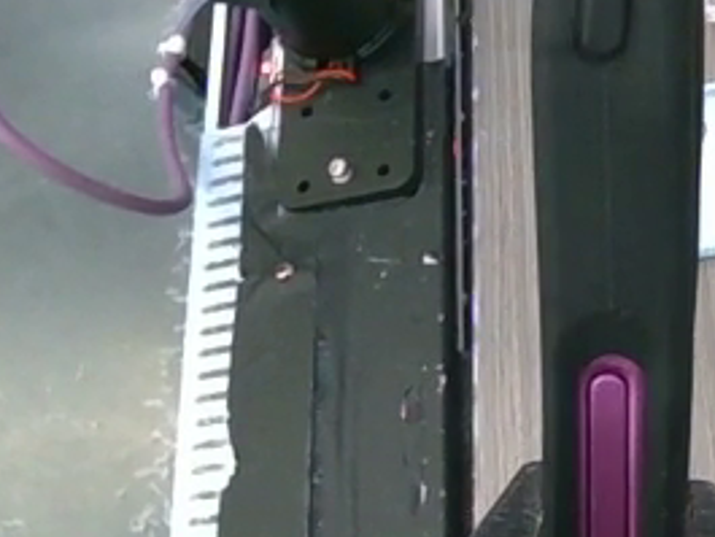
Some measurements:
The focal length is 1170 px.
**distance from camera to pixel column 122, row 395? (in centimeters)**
It's about 57.1 centimeters away.

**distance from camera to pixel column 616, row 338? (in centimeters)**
It's about 8.8 centimeters away.

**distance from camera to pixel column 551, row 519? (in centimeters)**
It's about 9.3 centimeters away.

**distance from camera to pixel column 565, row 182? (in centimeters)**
It's about 8.7 centimeters away.

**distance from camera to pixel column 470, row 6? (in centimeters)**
It's about 57.4 centimeters away.

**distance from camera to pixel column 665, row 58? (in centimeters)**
It's about 8.5 centimeters away.

